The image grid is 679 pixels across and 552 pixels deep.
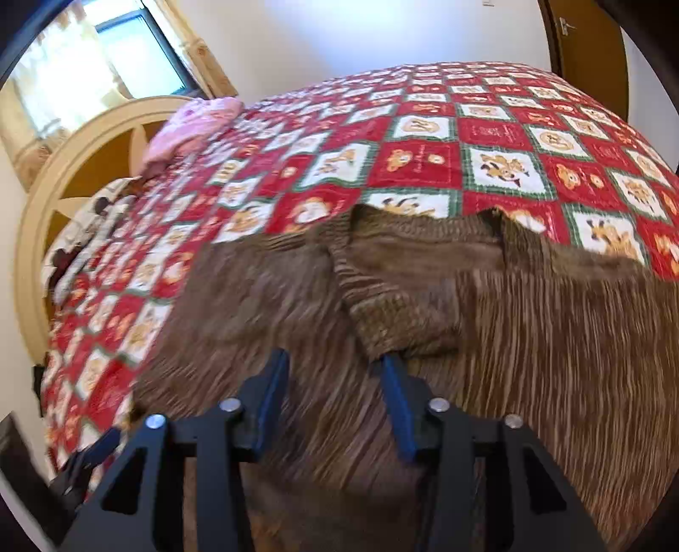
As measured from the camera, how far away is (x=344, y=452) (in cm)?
10.0

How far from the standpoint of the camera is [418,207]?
188 millimetres

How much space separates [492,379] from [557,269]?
0.257 ft

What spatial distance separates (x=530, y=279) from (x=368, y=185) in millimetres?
163

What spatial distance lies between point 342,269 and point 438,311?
0.06 metres

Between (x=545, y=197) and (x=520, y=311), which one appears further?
(x=545, y=197)

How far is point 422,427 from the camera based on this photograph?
0.221 feet

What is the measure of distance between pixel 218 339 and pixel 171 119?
129.4 cm

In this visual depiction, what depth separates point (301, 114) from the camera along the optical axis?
51.7 centimetres

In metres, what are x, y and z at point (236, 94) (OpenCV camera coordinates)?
(-0.624, -1.261, 1.243)

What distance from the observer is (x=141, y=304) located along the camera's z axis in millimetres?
255

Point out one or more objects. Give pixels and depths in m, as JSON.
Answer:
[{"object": "ribbed sleeve cuff", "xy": [395, 314], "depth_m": 0.123}]

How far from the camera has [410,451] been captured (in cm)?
6.1

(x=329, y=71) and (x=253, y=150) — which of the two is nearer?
(x=253, y=150)

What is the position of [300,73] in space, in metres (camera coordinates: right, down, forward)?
(-0.224, -1.480, 1.315)

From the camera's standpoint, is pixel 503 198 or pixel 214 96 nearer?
pixel 503 198

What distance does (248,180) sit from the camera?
0.34m

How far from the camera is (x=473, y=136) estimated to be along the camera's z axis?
0.760ft
